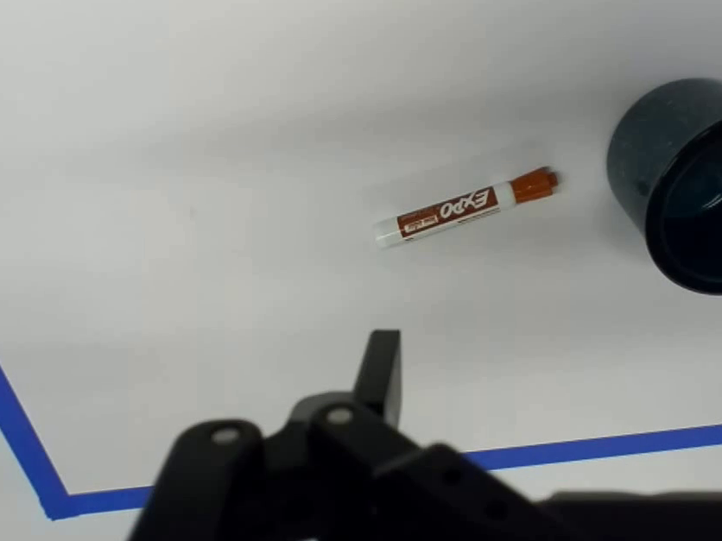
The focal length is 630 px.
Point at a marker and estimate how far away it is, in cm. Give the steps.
Location: (493, 198)
Opposite edges: (375, 238), (556, 178)
Size in pixels = √((556 - 375)² + (238 - 178)²) = 191 px
True size ≈ 12.2 cm
Distance = focal length · true size / size in pixels = 630 · 12.2 / 191 = 40.2 cm
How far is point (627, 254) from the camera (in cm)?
43.6
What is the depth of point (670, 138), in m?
0.322
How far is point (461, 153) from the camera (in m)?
0.391
